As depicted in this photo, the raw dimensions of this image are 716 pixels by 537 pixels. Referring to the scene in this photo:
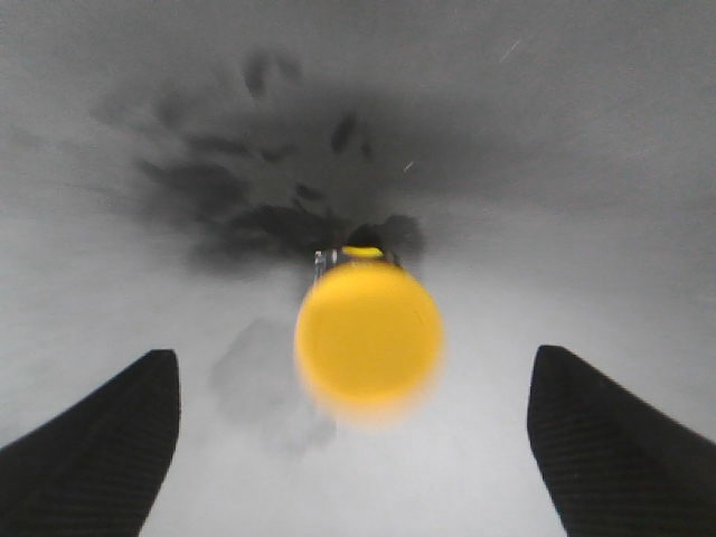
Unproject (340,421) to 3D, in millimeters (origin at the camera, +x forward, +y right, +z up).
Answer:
(208, -6, -64)

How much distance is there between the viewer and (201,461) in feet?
0.67

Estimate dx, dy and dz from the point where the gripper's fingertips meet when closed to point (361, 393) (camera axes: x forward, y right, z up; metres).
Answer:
(0.010, 0.001, -0.004)

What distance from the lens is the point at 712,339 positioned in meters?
0.21

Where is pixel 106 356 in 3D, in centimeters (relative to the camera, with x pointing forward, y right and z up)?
(20.0, -9.0, -3.8)

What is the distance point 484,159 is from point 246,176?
0.09 meters

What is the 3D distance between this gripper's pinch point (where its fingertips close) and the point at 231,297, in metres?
0.09

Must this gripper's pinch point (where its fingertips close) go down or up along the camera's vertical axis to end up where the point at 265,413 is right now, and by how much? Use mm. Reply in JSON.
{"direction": "down", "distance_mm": 30}

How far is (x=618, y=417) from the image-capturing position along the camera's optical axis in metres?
0.09

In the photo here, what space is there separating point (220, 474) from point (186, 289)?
0.231 ft

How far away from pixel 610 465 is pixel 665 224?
0.487 ft

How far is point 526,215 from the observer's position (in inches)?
8.09

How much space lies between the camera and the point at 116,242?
0.646ft

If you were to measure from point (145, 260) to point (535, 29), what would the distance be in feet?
0.53

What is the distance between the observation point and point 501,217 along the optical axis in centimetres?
20.5

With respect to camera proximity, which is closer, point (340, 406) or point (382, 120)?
point (340, 406)

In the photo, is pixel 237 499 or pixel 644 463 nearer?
pixel 644 463

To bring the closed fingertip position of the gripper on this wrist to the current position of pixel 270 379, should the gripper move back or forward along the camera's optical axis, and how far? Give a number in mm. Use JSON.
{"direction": "forward", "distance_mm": 84}

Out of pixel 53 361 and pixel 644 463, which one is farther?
pixel 53 361

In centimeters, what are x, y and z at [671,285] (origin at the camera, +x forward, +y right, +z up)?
(21.1, 11.9, -1.3)

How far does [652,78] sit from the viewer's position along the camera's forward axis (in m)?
0.20

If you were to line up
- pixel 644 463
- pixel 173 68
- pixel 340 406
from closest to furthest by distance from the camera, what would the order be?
pixel 644 463 < pixel 340 406 < pixel 173 68

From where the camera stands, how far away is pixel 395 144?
0.20 m

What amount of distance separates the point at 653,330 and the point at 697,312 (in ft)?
0.06

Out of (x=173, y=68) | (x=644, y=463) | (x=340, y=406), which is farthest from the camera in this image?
(x=173, y=68)

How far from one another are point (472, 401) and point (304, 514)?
7.6 centimetres

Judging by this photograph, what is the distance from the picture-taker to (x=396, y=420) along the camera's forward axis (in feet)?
0.69
